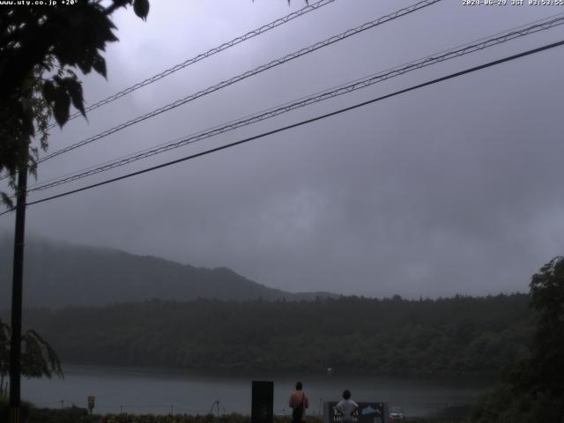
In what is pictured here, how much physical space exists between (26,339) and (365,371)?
185 feet

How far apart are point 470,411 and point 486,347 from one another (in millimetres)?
33258

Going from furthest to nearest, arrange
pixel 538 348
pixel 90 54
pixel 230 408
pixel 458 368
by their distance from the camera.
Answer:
pixel 458 368, pixel 230 408, pixel 538 348, pixel 90 54

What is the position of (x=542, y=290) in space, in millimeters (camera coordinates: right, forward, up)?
(7165, 19797, -2170)

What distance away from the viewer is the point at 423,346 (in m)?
76.5

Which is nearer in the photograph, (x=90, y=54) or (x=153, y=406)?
(x=90, y=54)

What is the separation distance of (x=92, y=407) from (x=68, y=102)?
96.9 ft

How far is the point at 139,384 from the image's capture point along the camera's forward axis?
7769 centimetres

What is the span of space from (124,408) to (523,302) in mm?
39170

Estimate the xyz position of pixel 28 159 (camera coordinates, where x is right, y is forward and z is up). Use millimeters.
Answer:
(-4346, 12344, 884)

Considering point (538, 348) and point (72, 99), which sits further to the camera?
point (538, 348)

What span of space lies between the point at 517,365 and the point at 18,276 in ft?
45.4

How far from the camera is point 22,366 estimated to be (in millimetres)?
24359

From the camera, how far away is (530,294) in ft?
67.0

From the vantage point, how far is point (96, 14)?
12.6ft

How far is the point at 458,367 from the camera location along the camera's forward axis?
2518 inches

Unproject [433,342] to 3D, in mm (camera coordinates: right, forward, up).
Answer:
(15412, 73375, -13345)

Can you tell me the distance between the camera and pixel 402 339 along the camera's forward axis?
256 ft

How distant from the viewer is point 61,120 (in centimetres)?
414

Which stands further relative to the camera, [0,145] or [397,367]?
[397,367]

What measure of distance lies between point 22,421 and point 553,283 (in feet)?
53.0

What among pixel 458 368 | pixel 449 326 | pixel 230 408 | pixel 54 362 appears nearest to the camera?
pixel 54 362

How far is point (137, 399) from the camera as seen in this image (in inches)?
2384
